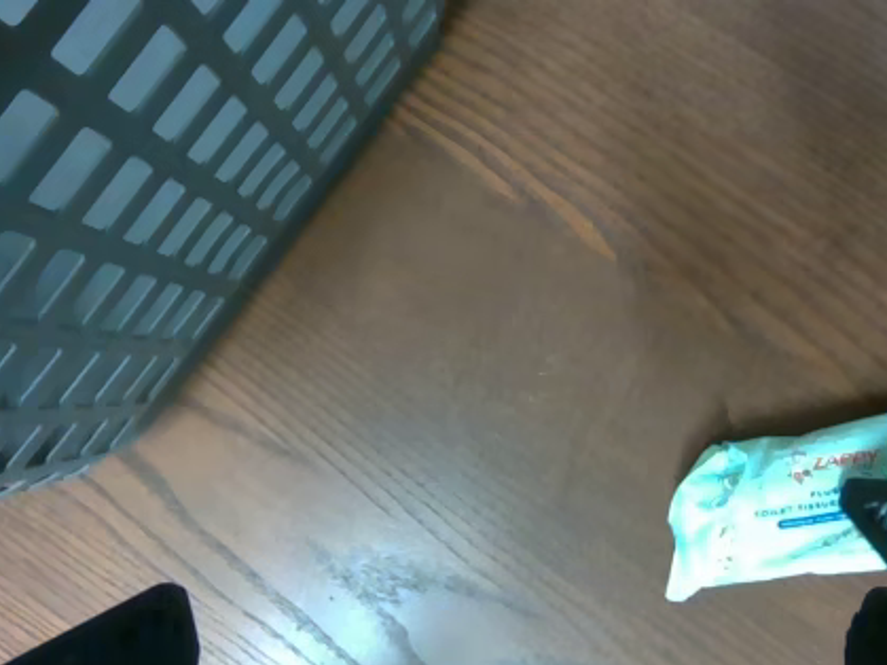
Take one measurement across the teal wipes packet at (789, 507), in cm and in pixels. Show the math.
True size ≈ 6.7 cm
Opposite edges: (778, 436), (799, 572)
Size in the image = √((799 - 778)² + (572 - 436)²) = 138 px
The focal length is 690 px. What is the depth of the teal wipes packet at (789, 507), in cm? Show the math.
Distance = focal length · true size / size in the image = 690 · 6.7 / 138 = 33.5 cm
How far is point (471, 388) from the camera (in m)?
0.372
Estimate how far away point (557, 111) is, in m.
0.378
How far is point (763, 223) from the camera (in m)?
0.369
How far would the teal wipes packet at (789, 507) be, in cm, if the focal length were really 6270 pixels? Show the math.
Distance = focal length · true size / size in the image = 6270 · 6.7 / 138 = 304.4 cm
